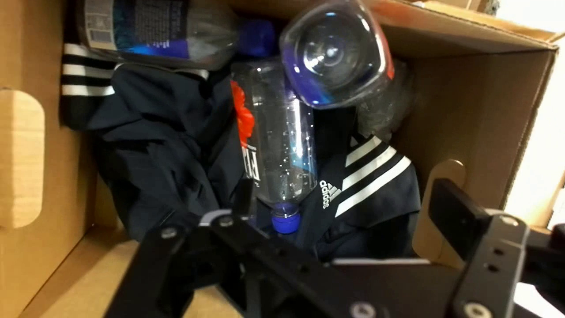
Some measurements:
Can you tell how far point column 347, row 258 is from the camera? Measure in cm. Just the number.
36.8
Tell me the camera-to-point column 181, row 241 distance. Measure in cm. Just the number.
10.4
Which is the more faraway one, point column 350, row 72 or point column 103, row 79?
point column 103, row 79
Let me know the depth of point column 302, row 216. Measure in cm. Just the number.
34.0
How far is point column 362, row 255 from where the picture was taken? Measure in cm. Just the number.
36.6
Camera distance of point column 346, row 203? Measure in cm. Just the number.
34.6
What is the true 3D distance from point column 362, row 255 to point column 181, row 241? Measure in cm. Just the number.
30.0
